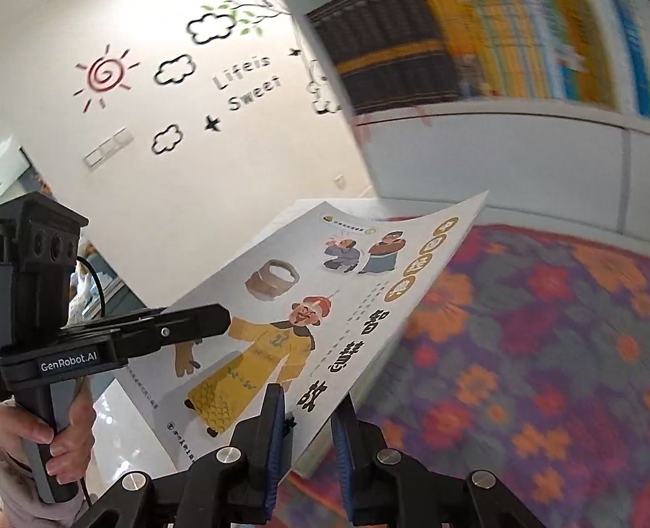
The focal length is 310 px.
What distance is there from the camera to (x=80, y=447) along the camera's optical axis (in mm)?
139

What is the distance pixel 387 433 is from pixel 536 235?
35.6 cm

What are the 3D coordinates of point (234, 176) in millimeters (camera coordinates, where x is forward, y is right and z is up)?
(1616, -485, 495)

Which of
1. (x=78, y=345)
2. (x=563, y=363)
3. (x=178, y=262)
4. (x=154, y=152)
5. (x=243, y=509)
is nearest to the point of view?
(x=243, y=509)

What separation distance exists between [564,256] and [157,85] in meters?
1.708

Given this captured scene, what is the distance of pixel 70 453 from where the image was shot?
0.130 metres

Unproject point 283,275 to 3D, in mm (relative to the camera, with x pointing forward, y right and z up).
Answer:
(212, -28, -7)

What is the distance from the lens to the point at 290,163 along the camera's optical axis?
6.128 ft

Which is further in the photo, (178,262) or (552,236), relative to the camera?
(178,262)

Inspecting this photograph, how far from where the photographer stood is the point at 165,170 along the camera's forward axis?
134.7cm

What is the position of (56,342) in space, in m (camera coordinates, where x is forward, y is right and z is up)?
(0.111, -0.138, -0.034)

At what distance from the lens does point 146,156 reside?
49.93 inches

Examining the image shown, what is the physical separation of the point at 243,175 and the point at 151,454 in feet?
5.056

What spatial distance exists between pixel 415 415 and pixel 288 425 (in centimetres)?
20.2

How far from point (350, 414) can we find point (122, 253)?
1.516 meters

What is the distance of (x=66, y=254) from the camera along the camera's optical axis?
171 millimetres

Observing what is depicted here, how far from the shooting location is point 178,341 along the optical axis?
162 mm

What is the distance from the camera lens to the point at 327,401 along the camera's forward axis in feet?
0.341

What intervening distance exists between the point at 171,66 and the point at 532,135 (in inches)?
64.29

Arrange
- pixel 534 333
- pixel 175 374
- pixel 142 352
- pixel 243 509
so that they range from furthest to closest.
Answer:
pixel 534 333 > pixel 175 374 > pixel 142 352 > pixel 243 509

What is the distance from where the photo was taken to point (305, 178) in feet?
6.448

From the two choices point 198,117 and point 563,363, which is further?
point 198,117

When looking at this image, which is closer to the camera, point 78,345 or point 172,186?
point 78,345
